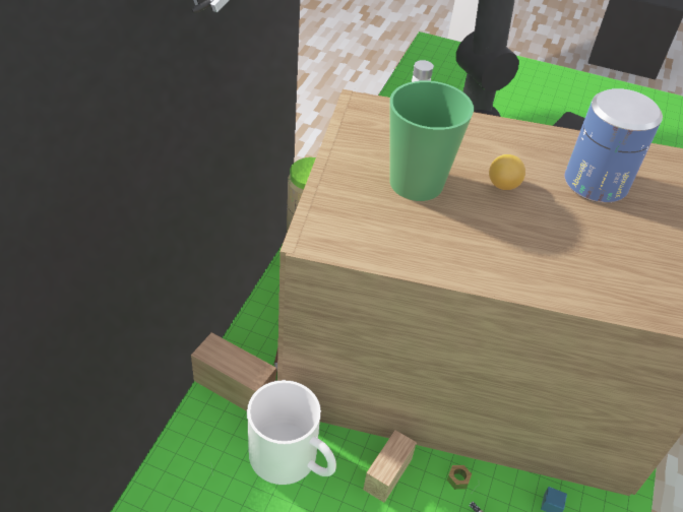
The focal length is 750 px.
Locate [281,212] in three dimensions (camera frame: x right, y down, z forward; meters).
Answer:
(-0.177, -0.126, 2.182)

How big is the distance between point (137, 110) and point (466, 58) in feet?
1.929

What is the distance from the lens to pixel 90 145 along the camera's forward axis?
44.93 inches

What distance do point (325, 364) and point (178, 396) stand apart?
1.048m

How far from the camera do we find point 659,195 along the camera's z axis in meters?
0.895

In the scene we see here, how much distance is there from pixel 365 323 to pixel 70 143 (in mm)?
552

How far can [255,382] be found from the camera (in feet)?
3.154

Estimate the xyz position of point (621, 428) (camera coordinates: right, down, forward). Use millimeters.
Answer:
(316, 195, 867)

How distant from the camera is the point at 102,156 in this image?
1181mm

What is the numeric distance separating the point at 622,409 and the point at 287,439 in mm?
406

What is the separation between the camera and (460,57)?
4.505 ft

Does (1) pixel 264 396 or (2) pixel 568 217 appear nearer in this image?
(2) pixel 568 217

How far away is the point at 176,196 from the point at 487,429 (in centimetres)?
82.4

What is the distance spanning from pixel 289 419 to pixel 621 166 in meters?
0.506

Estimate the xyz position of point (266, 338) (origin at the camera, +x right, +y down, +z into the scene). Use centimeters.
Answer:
(-10.9, 12.0, 108.6)

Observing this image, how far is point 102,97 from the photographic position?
3.704 feet

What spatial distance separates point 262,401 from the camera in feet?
3.046

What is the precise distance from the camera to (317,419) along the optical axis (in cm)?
88.6

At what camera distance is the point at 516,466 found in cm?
97.0
